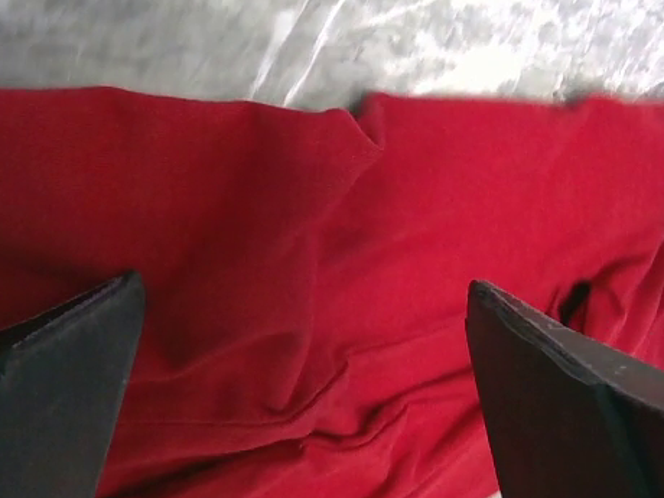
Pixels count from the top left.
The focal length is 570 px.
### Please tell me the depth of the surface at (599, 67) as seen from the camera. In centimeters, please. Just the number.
26.1

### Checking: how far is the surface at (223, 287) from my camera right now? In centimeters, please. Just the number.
15.9

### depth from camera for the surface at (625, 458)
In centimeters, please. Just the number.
7.1

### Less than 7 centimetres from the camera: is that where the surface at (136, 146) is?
no

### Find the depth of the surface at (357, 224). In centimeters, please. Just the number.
18.8

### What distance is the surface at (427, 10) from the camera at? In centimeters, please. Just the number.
18.1

